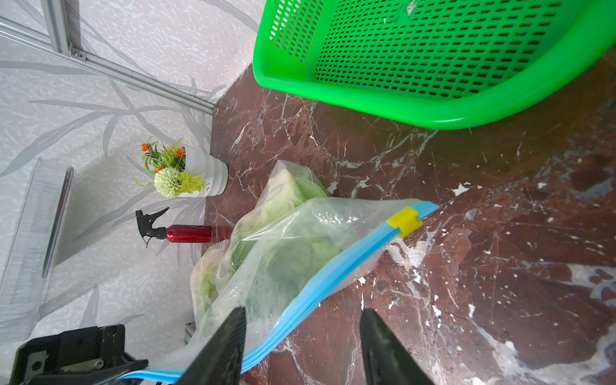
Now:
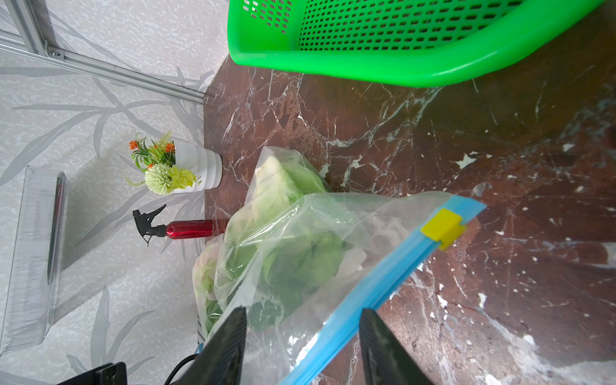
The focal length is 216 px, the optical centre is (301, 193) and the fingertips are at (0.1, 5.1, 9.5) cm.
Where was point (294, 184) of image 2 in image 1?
[301, 194]
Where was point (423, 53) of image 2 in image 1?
[426, 103]
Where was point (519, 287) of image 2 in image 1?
[502, 299]
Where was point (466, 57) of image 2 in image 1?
[462, 113]
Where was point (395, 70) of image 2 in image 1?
[403, 112]
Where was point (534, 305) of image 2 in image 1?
[514, 315]
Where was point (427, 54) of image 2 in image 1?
[431, 105]
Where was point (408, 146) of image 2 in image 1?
[411, 172]
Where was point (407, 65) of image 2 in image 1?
[414, 110]
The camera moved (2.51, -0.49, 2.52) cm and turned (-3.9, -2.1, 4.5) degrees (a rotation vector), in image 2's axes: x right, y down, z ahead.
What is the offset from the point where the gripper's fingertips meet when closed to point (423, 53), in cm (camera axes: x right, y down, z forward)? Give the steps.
In image 1: (426, 103)
Lens distortion: small
Corrected for the turn = (426, 103) rotated by (3.9, 2.1, -4.5) degrees = (433, 72)
Disparity in y = 72 - 53 = 19 px
Pixels from centre = 72 - 193 = -121 px
Depth = (focal length · move down - pixels from centre · move ahead) / disparity = (216 · (-0.49) - (-121) · 2.52) / 19 = (-105.84 - (-304.92)) / 19 = 199.08 / 19 = 10.5 cm
Right of the camera ≈ 5.9 cm
Down from the camera ≈ -6.4 cm
Offset = (right, down, depth) - fingertips = (5.9, -6.4, 10.5) - (0.1, 5.1, 9.5) = (5.8, -11.5, 1.0) cm
Would closing now pinch that exact spot? no
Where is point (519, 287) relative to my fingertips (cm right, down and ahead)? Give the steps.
In image 1: (502, 299)
Lens distortion: small
Corrected for the turn = (502, 299) rotated by (3.9, 2.1, -4.5) degrees = (519, 268)
Disparity in y = 268 - 287 = -19 px
Pixels from centre = 268 - 193 = 75 px
Depth = (focal length · move down - pixels from centre · move ahead) / disparity = (216 · (-0.49) - 75 · 2.52) / (-19) = (-105.84 - 189) / (-19) = -294.84 / (-19) = 15.5 cm
Right of the camera ≈ 15.7 cm
Down from the camera ≈ 6.3 cm
Offset = (right, down, depth) - fingertips = (15.7, 6.3, 15.5) - (0.1, 5.1, 9.5) = (15.6, 1.2, 6.0) cm
Would closing now pinch that exact spot? no
